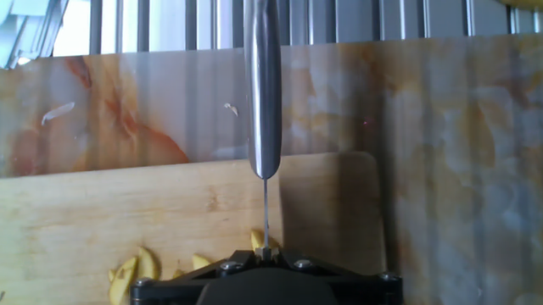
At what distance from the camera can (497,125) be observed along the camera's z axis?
32.9 centimetres

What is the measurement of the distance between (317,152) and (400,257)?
11.0cm

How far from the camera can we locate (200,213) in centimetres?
29.8

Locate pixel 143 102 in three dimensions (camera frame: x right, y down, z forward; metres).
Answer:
(-0.109, -0.039, 0.321)

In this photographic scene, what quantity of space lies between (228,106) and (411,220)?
0.181m

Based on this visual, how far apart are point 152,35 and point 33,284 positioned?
0.217m

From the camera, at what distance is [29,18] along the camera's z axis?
319 mm

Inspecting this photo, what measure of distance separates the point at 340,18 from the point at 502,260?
0.808ft

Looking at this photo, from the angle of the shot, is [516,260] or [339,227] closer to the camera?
[339,227]

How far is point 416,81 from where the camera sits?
33.0 cm

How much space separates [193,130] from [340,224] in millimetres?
143

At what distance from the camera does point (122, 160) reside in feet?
1.040

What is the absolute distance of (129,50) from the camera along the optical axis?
1.069 ft

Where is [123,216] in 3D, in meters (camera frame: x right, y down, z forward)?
(-0.116, 0.052, 0.295)

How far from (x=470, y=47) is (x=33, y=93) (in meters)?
0.372

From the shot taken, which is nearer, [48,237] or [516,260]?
[48,237]

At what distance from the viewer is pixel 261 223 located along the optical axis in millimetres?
298

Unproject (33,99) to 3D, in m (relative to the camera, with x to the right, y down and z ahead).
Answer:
(-0.199, -0.041, 0.318)

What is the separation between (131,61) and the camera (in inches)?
12.72

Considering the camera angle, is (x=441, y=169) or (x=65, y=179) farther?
(x=441, y=169)

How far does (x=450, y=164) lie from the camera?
32.5cm
